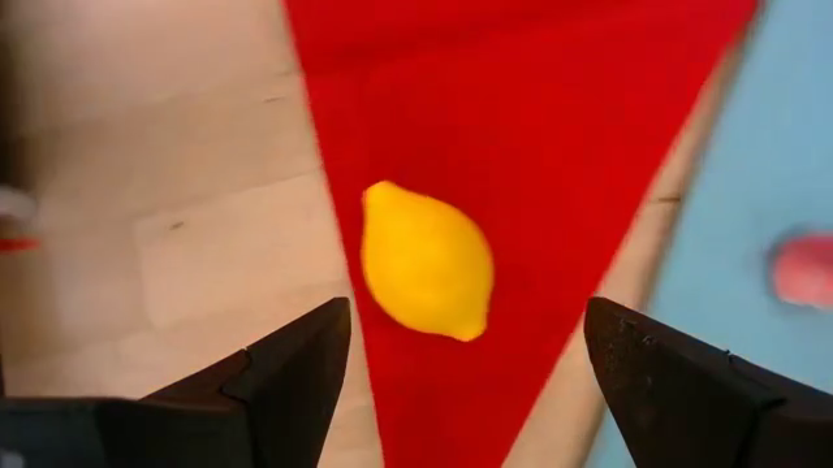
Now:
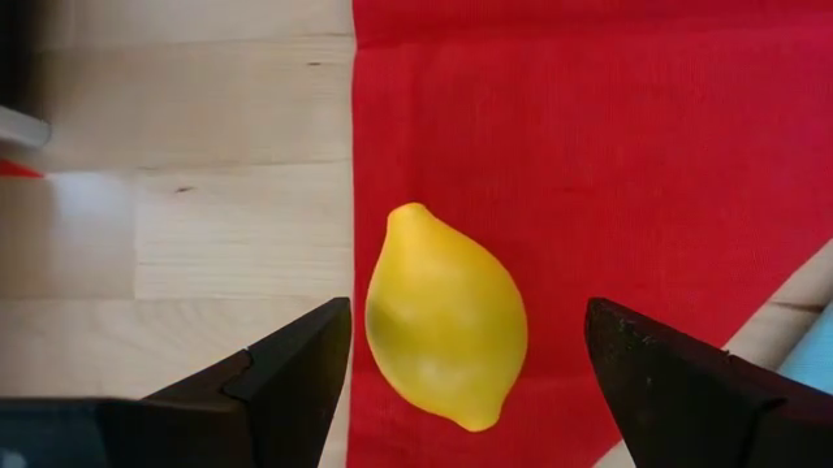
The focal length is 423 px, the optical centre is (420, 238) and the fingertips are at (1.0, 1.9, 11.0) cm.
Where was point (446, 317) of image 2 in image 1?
[426, 252]
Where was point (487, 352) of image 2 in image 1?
[464, 277]
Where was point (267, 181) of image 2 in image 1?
[249, 202]
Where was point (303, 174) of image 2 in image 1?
[280, 189]
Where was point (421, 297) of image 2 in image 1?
[404, 244]
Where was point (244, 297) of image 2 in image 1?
[253, 300]
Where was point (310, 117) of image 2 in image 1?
[274, 143]
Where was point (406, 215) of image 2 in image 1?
[379, 189]
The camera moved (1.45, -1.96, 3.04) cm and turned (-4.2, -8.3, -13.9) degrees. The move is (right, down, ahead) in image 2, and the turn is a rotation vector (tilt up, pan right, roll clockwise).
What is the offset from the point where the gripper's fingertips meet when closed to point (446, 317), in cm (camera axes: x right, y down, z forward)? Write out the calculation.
In image 1: (426, 252)
Lens distortion: small
Corrected for the turn = (426, 252) rotated by (4.2, 8.3, 13.9) degrees = (487, 230)
Disparity in y = 230 − 317 = -87 px
Pixels from centre = 230 − 238 = -8 px
Depth = (focal length × move down − pixels from centre × move ahead) ÷ disparity = (423 × (-1.96) − (-8) × 3.04) ÷ (-87) = (-829.08 − (-24.32)) ÷ (-87) = -804.76 ÷ (-87) = 9.3 cm
Right of the camera = (x − centre x) × depth ÷ focal length = (446 − 420) × 9.3 ÷ 423 = 0.6 cm
Down from the camera = (y − centre y) × depth ÷ focal length = (317 − 238) × 9.3 ÷ 423 = 1.7 cm
From the fingertips = (right, down, depth) − fingertips = (0.6, 1.7, 9.3) − (1.0, 1.9, 11.0) = (-0.4, -0.2, -1.7) cm
Between the fingers? yes
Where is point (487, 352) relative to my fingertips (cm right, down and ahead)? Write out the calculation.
In image 1: (464, 277)
Lens distortion: small
Corrected for the turn = (464, 277) rotated by (4.2, 8.3, 13.9) degrees = (519, 264)
Disparity in y = 264 − 352 = -88 px
Pixels from centre = 264 − 238 = 26 px
Depth = (focal length × move down − pixels from centre × move ahead) ÷ disparity = (423 × (-1.96) − 26 × 3.04) ÷ (-88) = (-829.08 − 79.04) ÷ (-88) = -908.12 ÷ (-88) = 10.3 cm
Right of the camera = (x − centre x) × depth ÷ focal length = (487 − 420) × 10.3 ÷ 423 = 1.6 cm
Down from the camera = (y − centre y) × depth ÷ focal length = (352 − 238) × 10.3 ÷ 423 = 2.8 cm
From the fingertips = (right, down, depth) − fingertips = (1.6, 2.8, 10.3) − (1.0, 1.9, 11.0) = (0.6, 0.9, -0.7) cm
Between the fingers? yes
